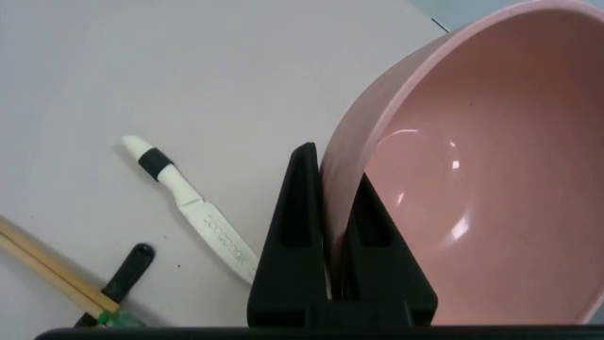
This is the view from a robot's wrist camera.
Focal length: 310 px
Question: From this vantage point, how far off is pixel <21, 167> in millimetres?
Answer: Approx. 266 mm

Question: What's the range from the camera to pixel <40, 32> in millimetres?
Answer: Approx. 352 mm

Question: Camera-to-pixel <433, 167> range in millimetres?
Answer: Approx. 153 mm

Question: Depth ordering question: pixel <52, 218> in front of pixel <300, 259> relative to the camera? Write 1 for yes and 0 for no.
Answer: 0

